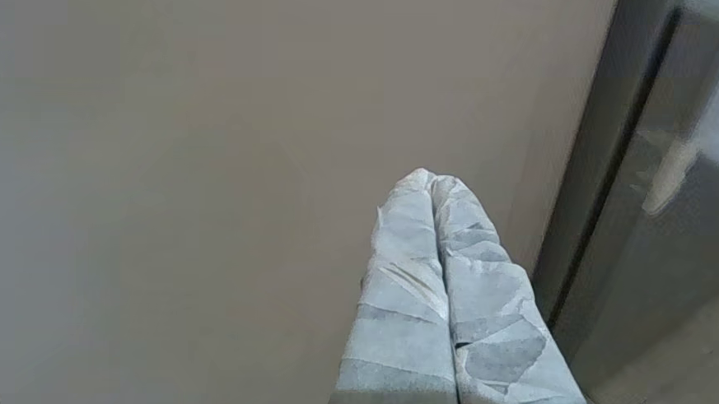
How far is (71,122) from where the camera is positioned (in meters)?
0.308

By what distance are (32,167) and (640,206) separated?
0.516 meters

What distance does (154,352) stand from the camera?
0.465 metres

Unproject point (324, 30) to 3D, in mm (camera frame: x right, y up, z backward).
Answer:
(-21, 107, -340)

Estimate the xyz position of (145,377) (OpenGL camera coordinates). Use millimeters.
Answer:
(-192, -158, -482)

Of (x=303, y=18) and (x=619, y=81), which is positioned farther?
(x=619, y=81)

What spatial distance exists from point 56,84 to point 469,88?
28.1cm

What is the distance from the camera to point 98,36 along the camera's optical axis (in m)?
0.286

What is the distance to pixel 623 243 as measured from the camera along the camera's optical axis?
56.0cm

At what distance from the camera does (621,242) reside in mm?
559

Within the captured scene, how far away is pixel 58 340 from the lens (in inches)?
15.92

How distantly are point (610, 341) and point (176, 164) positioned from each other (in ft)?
2.173

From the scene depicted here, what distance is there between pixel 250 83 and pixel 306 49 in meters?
0.041

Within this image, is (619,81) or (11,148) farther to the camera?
(619,81)

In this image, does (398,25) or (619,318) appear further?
(619,318)

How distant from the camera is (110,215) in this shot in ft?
1.171

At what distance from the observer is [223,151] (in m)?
0.364
